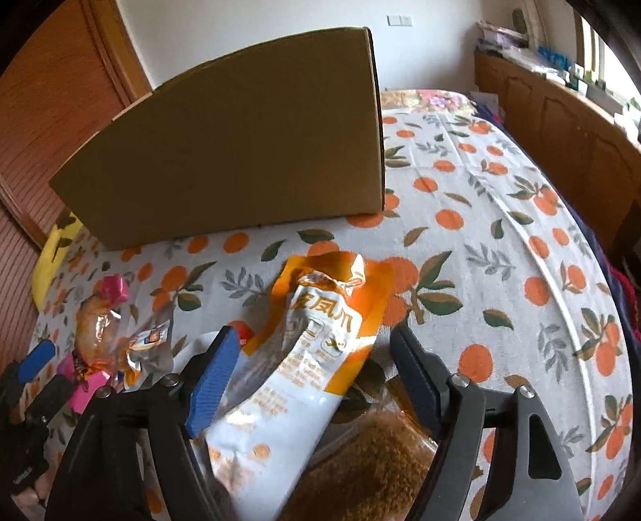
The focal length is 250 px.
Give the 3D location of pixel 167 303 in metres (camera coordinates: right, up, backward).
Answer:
(-0.114, -0.032, -0.161)

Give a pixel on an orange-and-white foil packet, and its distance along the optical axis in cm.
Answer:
(308, 361), 9.7 cm

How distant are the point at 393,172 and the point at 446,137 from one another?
0.097 metres

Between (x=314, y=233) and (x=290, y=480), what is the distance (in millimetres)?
146

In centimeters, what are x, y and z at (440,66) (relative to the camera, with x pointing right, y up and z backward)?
(91.0, 146.1, -130.9)

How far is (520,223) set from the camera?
144 millimetres

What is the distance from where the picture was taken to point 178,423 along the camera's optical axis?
5.0 cm

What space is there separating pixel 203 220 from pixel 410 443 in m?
0.196

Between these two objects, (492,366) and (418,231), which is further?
(418,231)

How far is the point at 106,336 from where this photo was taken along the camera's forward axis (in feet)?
0.435

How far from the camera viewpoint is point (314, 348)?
0.101m

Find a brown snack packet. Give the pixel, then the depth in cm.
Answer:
[362,475], 6.9 cm

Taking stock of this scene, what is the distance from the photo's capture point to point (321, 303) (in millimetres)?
116

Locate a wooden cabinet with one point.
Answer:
(567, 128)

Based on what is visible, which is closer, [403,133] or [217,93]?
[217,93]

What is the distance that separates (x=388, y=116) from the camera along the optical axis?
0.890ft

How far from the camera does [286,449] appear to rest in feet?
0.243

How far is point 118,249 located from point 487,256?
34.7 cm

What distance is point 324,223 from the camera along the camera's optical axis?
0.579 ft

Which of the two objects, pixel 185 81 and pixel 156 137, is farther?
pixel 156 137
